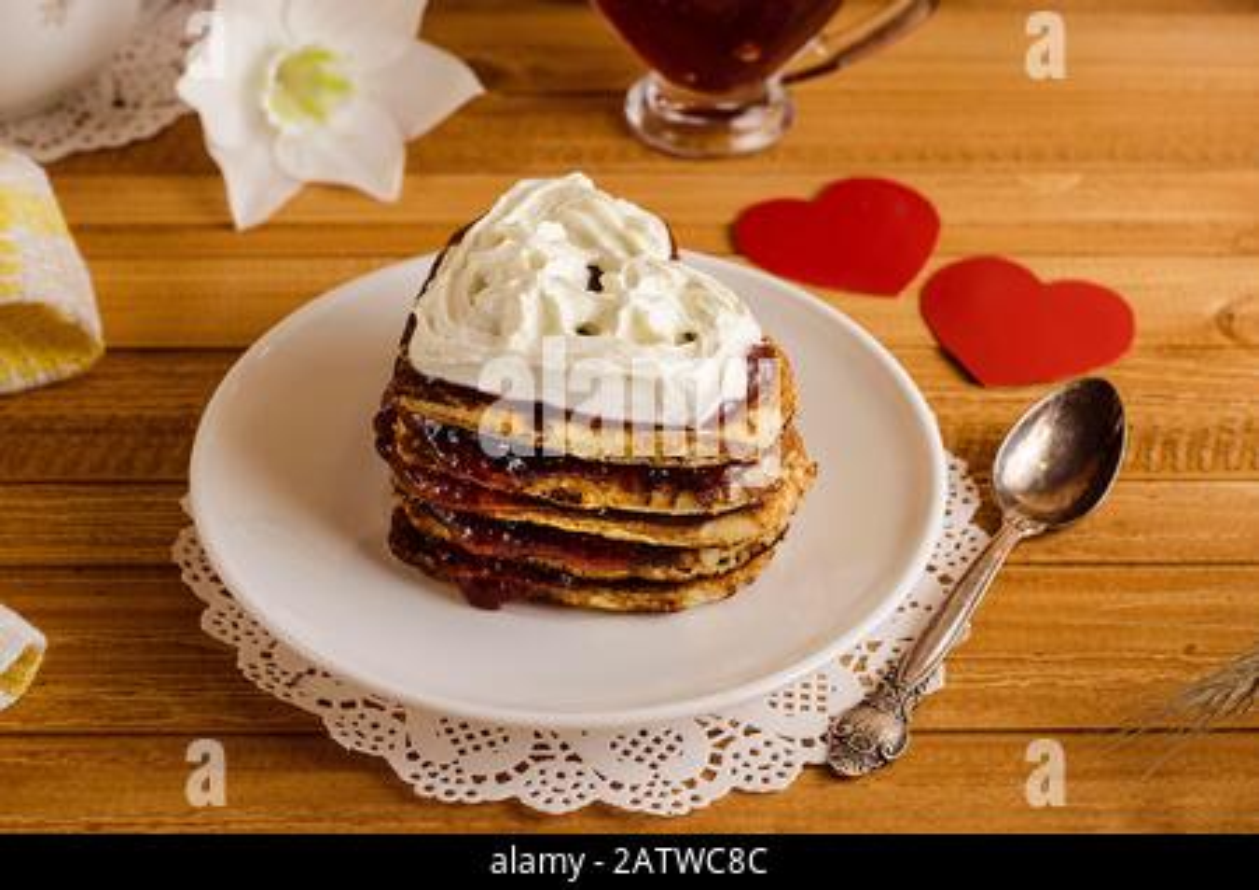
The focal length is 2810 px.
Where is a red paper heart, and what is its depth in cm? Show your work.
Position in the image: (1025, 323)
Opposite edges: (924, 306), (1131, 340)
Apparent span = sqrt((1131 - 924)^2 + (340 - 306)^2) = 210 px
True span: about 5.7 cm
Distance = focal length * true span / apparent span = 2810 * 5.7 / 210 = 76.3 cm
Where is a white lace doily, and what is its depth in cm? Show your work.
Position in the image: (594, 757)
Opposite edges: (264, 689), (941, 684)
Apparent span = sqrt((941 - 264)^2 + (689 - 684)^2) = 677 px
True span: about 15.2 cm
Distance = focal length * true span / apparent span = 2810 * 15.2 / 677 = 63.1 cm
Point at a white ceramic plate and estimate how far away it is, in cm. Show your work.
Position in the image: (535, 653)
Opposite edges: (194, 513), (933, 541)
Apparent span = sqrt((933 - 194)^2 + (541 - 513)^2) = 740 px
True span: about 17.0 cm
Distance = focal length * true span / apparent span = 2810 * 17.0 / 740 = 64.6 cm
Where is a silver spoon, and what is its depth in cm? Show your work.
Position in the image: (1030, 507)
Opposite edges: (843, 776), (1112, 387)
Apparent span = sqrt((1112 - 843)^2 + (776 - 387)^2) = 473 px
True span: about 11.8 cm
Distance = focal length * true span / apparent span = 2810 * 11.8 / 473 = 70.1 cm
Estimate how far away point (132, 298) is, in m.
0.781
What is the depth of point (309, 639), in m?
0.614
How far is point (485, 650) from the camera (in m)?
0.622
